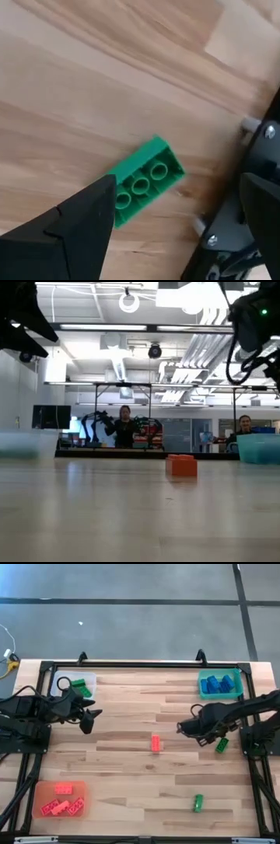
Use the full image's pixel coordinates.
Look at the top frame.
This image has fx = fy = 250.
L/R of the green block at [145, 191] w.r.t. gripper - left
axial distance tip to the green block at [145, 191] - 67 millimeters
